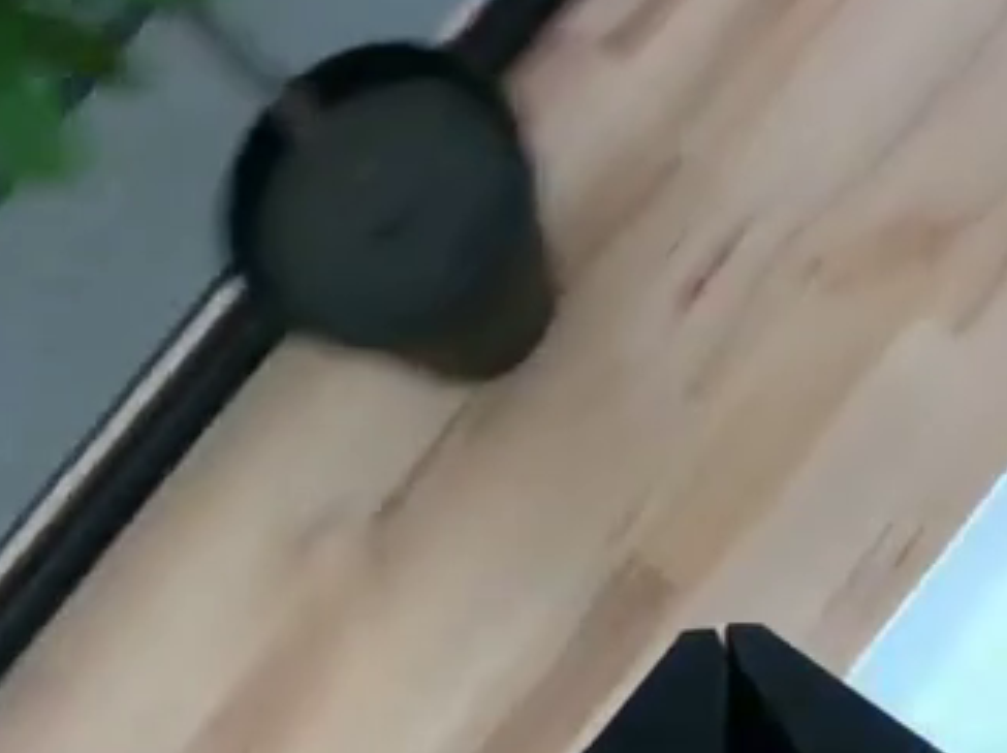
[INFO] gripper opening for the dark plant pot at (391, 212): 4.7 in
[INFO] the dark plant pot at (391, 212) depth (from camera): 14.3 in
